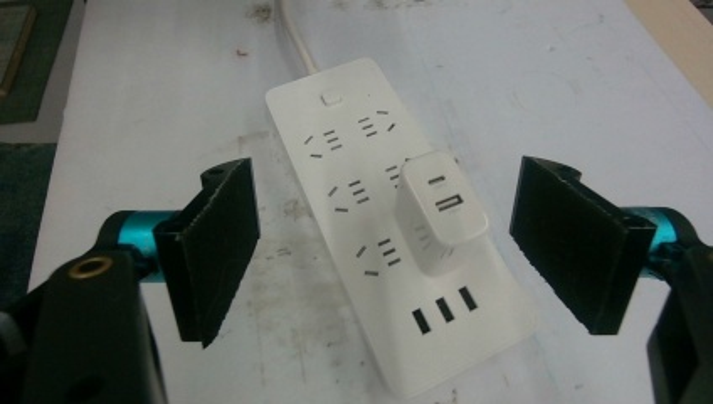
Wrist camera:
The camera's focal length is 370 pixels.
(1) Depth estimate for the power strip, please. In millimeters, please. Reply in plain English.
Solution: 192 mm, roughly.
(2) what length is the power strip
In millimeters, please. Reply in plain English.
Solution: Estimated 211 mm.
